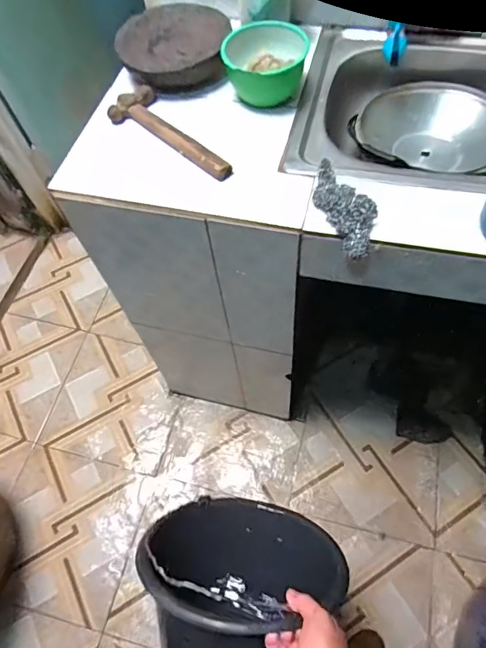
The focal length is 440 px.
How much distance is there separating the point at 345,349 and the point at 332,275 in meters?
0.853

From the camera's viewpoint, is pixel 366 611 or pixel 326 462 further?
pixel 326 462

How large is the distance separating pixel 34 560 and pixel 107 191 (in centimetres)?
108.1

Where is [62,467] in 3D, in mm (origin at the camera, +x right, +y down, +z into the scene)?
(-558, 446, 1367)

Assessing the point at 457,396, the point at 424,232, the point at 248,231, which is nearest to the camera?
the point at 424,232

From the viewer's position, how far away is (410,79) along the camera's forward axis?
2.585 ft

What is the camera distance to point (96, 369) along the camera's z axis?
1.517 meters

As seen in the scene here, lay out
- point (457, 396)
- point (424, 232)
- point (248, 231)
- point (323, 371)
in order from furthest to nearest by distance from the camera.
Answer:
point (323, 371), point (457, 396), point (248, 231), point (424, 232)

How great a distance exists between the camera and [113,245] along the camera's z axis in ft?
2.648

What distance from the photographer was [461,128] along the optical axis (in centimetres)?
76.7

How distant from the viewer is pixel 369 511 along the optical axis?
1.259 metres

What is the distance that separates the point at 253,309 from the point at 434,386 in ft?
2.658

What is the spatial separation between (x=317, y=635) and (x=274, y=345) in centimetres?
53.4

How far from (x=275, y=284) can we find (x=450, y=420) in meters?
0.885

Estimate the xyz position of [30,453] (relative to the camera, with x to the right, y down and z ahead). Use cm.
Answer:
(-66.4, 40.6, 138.2)

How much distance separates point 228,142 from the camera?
0.704 metres

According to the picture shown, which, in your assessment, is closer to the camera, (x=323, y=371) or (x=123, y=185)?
(x=123, y=185)

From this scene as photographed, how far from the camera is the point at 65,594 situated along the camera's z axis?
3.901 ft

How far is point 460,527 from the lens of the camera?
1.202 metres

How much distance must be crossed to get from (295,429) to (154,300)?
2.301ft

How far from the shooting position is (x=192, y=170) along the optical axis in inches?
26.70

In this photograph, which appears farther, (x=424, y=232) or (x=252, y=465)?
(x=252, y=465)

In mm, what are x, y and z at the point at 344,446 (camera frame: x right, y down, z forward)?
(314, 378, 1365)
